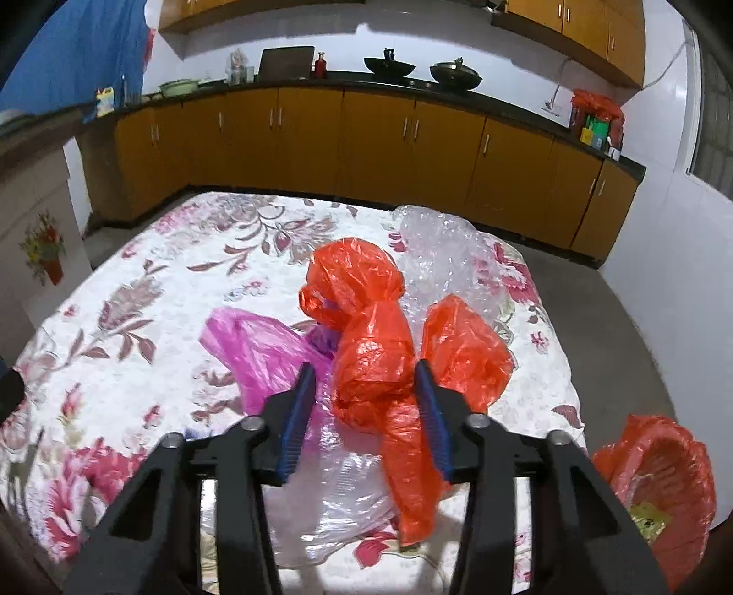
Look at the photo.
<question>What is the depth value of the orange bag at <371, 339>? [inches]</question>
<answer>About 4.4 in.</answer>
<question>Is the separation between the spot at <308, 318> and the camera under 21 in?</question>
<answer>Yes.</answer>
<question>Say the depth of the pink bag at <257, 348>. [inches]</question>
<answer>About 5.4 in.</answer>
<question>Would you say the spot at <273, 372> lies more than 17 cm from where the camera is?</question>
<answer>No.</answer>
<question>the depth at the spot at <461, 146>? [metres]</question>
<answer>About 1.283 m.</answer>
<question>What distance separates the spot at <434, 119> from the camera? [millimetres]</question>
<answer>About 1218 mm.</answer>
